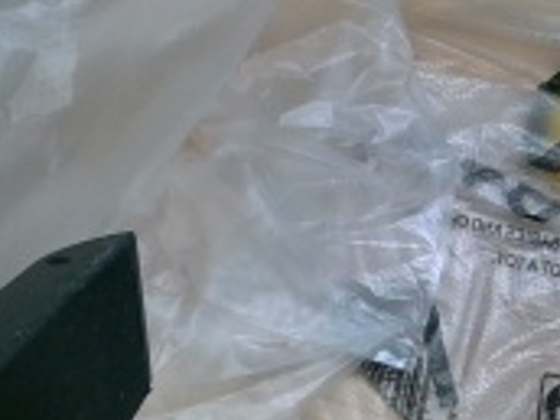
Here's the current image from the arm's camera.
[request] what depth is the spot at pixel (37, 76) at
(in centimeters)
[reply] 11.2cm.
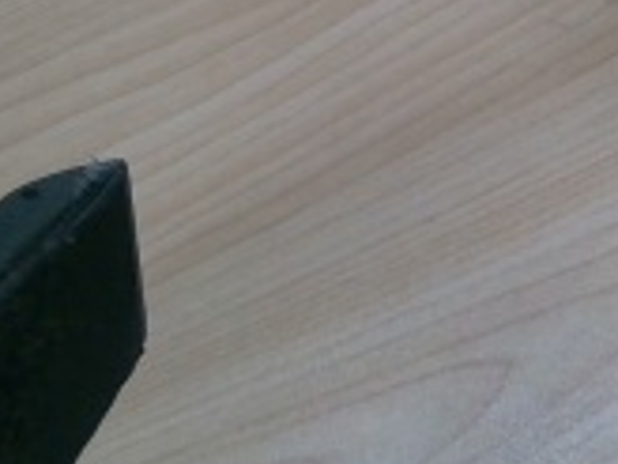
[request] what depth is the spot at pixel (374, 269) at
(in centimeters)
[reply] 18.0cm.
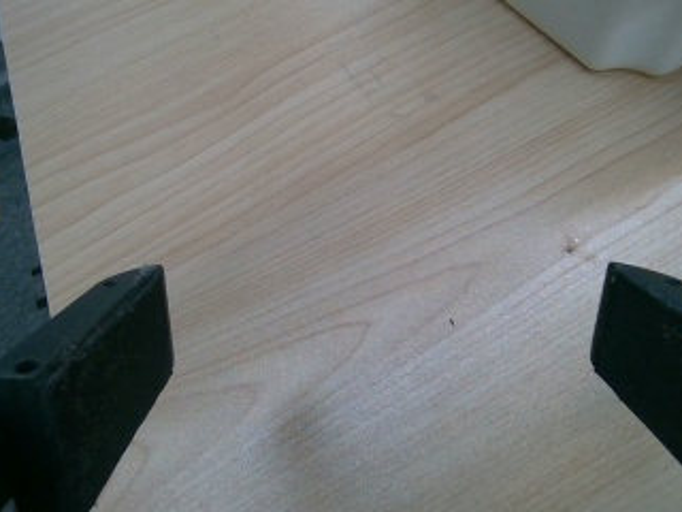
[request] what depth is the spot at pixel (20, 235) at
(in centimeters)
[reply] 96.2cm.
